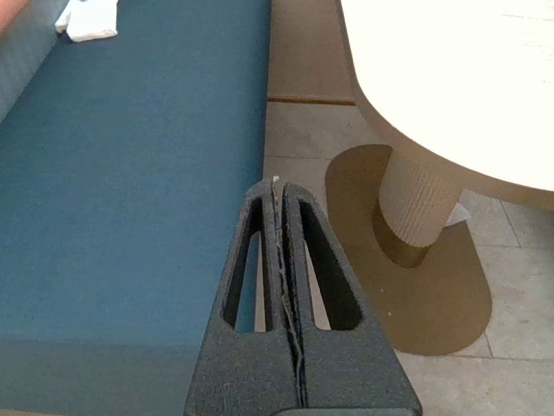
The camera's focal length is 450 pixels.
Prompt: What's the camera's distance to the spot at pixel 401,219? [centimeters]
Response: Looks like 112.2 cm.

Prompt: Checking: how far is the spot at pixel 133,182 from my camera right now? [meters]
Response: The spot at pixel 133,182 sits about 0.731 m away.

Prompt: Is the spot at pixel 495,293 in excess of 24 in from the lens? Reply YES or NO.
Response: YES

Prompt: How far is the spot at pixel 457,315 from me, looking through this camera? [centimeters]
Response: Close to 112.9 cm.

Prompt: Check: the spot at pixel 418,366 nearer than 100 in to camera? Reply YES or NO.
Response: YES

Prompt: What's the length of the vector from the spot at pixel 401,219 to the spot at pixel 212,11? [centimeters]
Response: 71.2 cm

